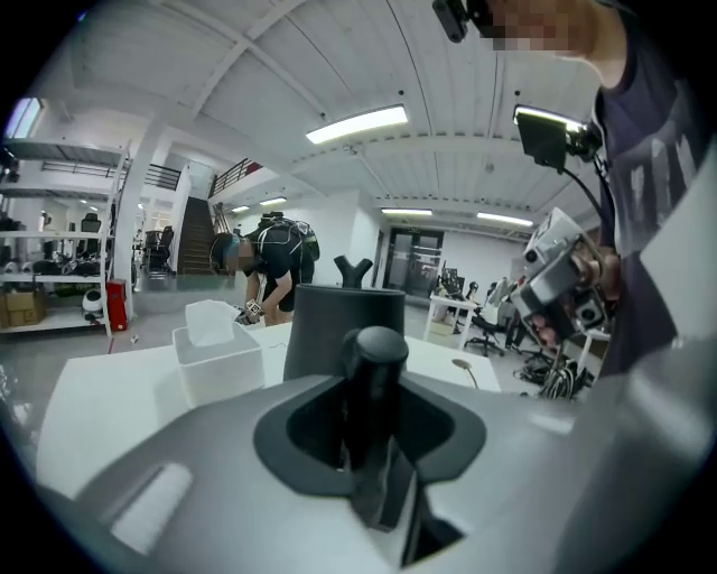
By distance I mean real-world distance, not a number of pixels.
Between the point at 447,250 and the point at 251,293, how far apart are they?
519.5cm

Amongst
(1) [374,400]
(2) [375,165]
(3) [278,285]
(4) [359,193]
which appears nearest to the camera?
(1) [374,400]

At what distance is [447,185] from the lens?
2762 mm

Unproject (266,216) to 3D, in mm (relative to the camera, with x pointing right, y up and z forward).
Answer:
(-775, 555, 1204)

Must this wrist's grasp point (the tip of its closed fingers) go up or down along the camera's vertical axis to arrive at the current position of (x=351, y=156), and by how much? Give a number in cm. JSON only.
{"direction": "up", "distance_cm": 206.0}

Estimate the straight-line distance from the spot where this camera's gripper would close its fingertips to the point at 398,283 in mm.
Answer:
5714

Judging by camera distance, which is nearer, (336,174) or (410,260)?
(336,174)

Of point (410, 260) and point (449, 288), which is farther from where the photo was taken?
point (410, 260)

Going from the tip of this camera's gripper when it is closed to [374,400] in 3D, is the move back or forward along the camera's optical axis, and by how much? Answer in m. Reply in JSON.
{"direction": "back", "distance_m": 0.031}

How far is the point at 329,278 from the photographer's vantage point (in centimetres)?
394.8

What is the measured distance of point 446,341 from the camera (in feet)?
8.674

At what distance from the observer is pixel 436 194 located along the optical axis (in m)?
3.227

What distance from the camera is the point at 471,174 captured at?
2.212 metres

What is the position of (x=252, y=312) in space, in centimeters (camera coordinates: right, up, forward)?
(-76.1, -18.6, 104.9)

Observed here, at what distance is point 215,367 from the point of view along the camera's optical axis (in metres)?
0.162

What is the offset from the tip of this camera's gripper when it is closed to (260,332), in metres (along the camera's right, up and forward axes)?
(-0.294, -0.079, 0.315)

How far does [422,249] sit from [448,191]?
8.001ft

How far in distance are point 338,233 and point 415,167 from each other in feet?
6.893

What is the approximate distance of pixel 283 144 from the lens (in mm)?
2181

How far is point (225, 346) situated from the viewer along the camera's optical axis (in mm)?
222

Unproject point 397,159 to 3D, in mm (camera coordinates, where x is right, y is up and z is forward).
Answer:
(574, 2061, 2363)

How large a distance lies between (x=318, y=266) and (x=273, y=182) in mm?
2301

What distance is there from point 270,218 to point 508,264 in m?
5.827

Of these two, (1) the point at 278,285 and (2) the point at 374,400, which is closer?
(2) the point at 374,400

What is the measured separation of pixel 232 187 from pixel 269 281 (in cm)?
500.0

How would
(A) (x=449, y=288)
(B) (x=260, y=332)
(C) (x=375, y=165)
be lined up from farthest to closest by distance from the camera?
(C) (x=375, y=165) > (A) (x=449, y=288) > (B) (x=260, y=332)

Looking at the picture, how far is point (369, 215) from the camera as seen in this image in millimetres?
4097
